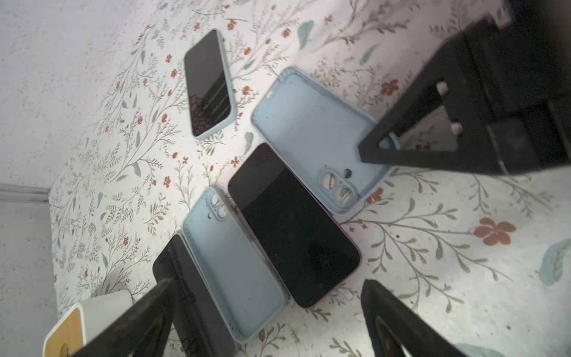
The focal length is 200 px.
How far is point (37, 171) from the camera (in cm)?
53.6
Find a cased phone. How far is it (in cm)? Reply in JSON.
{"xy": [209, 83], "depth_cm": 27.5}
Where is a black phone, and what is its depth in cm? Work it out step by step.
Location: (293, 229)
Edges: (239, 169), (336, 286)
Span in the image = √((336 - 239)² + (286 - 169)²) = 152 px
Real span ≈ 14.5 cm
Depth = focal length × real span / span in the image = 200 × 14.5 / 152 = 19.1 cm
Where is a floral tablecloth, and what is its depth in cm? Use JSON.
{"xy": [432, 247], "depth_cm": 14.3}
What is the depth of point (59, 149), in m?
0.525
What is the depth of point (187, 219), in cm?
26.4
